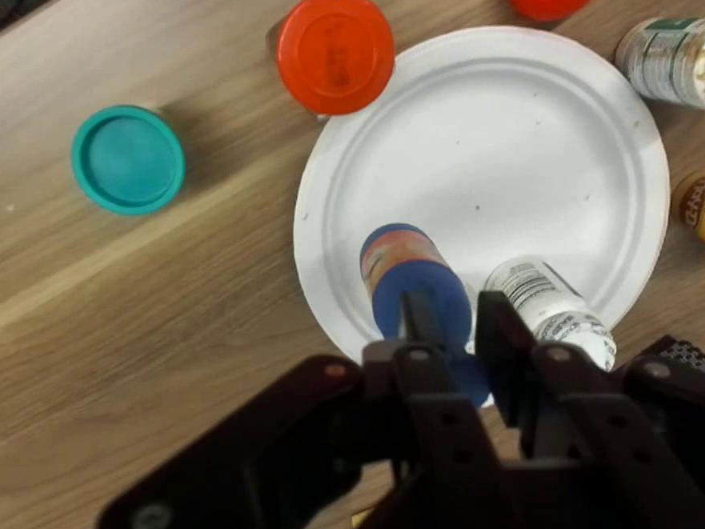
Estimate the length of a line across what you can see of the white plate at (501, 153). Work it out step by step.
Physical span ~ 21.1 cm
Edge pixels: (295, 211), (666, 160)
Span in the image = sqrt((666 - 295)**2 + (211 - 160)**2) = 374 px
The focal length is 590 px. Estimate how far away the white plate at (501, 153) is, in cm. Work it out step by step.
Distance = focal length * physical span / span in the image = 590 * 21.1 / 374 = 33.3 cm
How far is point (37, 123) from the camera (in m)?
0.32
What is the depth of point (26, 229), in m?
0.34
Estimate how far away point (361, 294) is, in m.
0.36
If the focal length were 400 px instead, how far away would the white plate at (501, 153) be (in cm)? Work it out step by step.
Distance = focal length * physical span / span in the image = 400 * 21.1 / 374 = 22.6 cm
